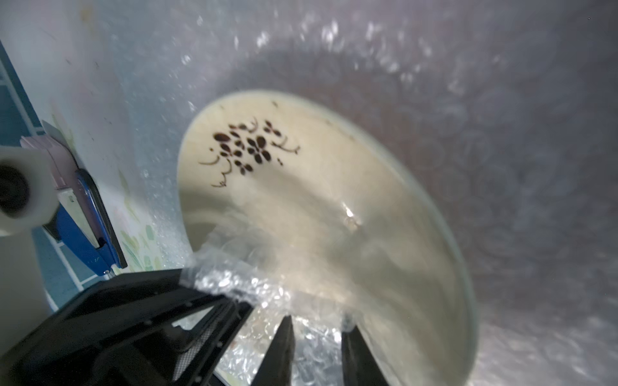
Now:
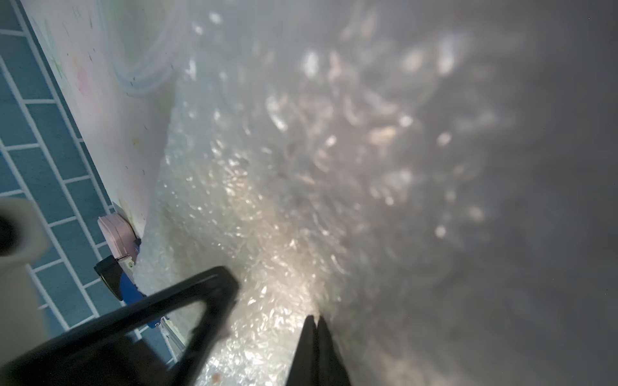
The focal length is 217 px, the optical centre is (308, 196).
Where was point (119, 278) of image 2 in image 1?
[57, 214]
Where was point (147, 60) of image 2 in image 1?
out of view
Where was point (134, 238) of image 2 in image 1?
[76, 168]
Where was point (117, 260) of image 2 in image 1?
[55, 190]
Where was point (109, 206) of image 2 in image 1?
[37, 127]
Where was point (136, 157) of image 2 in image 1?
[85, 42]
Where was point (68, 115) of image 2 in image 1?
out of view
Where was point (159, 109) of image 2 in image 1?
out of view
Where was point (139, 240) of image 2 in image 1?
[84, 172]
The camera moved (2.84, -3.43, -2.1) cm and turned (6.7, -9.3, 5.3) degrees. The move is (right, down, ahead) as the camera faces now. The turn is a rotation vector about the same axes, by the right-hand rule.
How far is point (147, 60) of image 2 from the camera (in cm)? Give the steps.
Match in image 1: out of view, so can't triangulate
Depth ~ 13.5 cm
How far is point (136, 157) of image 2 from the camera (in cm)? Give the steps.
Match in image 1: (85, 42)
Lens distortion: small, but non-square pixels can throw off triangulation
Depth ~ 21.5 cm
